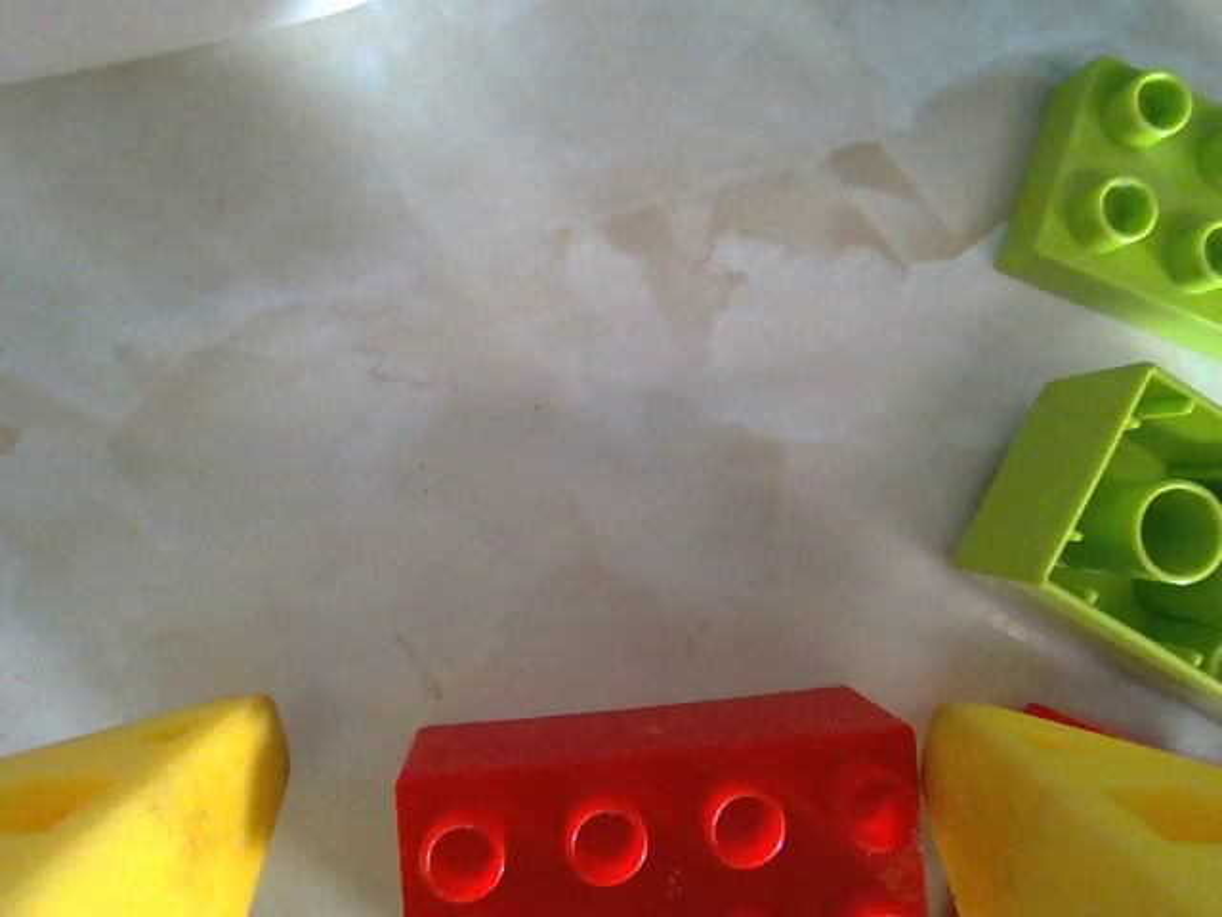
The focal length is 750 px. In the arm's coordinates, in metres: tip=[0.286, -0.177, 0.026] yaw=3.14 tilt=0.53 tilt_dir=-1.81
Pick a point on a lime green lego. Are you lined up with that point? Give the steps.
Lime green lego: pixel (1117, 218)
Going straight down, the gripper lands at: (604, 739)
Offset right in the picture: about 0.074 m
Offset up in the picture: about 0.071 m
Picture right, in the arm's axes = (cos(yaw), sin(yaw)) = (cos(3.14), sin(3.14)) = (-1.000, 0.002)
Picture up, in the arm's axes = (-sin(yaw), cos(yaw)) = (-0.002, -1.000)
Move = offset right * picture right + offset up * picture up = 0.074 * (-1.000, 0.002) + 0.071 * (-0.002, -1.000) = (-0.074, -0.071) m
New position = tip + move = (0.286, -0.177) + (-0.074, -0.071) = (0.212, -0.248) m
Length of the move = sqrt((-0.074)^2 + (-0.071)^2) = 0.103 m
Lined up (within 0.02 m)? 0.103 >= 0.02, so no
